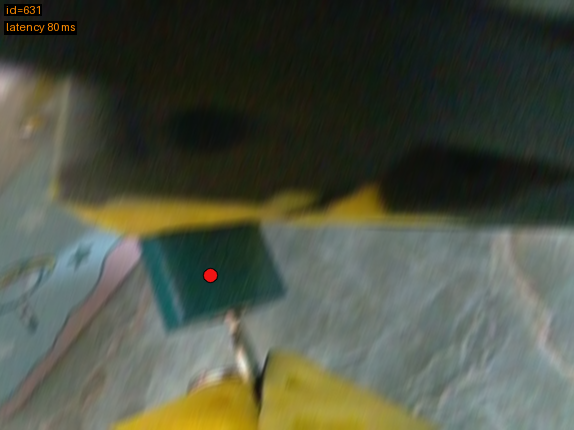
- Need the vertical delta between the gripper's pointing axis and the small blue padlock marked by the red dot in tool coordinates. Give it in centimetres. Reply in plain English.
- 2.4 cm up in the tool frame.
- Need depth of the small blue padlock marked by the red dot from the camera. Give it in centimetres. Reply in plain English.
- About 8.4 cm.
